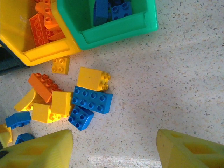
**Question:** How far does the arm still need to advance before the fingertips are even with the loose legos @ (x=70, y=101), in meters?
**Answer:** 0.128 m forward.

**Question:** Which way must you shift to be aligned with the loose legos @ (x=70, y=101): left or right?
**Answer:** I'm going with left.

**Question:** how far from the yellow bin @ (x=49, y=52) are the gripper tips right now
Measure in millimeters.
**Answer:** roughly 200 mm

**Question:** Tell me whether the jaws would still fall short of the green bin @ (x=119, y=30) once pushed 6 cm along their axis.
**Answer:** yes

